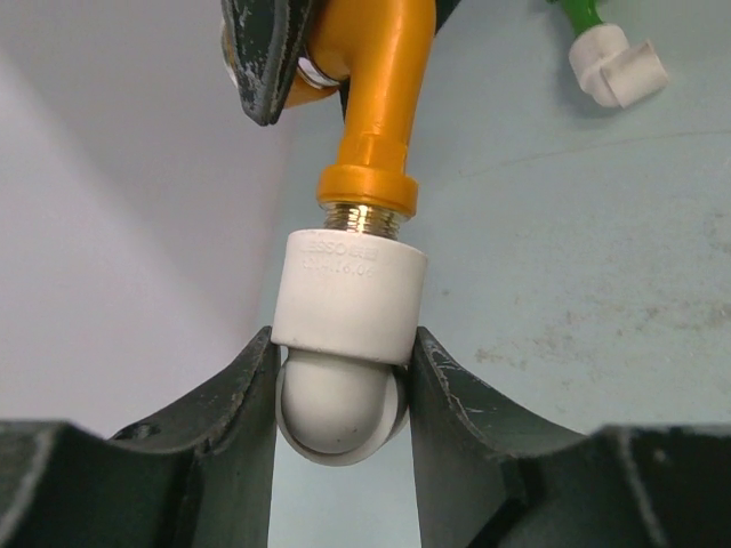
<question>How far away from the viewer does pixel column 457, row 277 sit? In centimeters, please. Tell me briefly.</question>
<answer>Pixel column 457, row 277 has a depth from the camera of 45 cm.</answer>
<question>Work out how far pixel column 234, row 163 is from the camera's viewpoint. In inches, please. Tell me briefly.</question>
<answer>The distance from the camera to pixel column 234, row 163 is 29 in.</answer>
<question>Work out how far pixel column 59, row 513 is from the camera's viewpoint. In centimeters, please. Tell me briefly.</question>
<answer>In camera coordinates, pixel column 59, row 513 has a depth of 4 cm.</answer>
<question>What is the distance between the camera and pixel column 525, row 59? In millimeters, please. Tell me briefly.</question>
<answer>Seen from the camera, pixel column 525, row 59 lies at a depth of 430 mm.</answer>
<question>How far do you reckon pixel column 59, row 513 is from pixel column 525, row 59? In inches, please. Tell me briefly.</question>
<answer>Going straight from pixel column 59, row 513 to pixel column 525, row 59 covers 19 in.</answer>
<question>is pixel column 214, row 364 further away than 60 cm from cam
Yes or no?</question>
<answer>Yes.</answer>
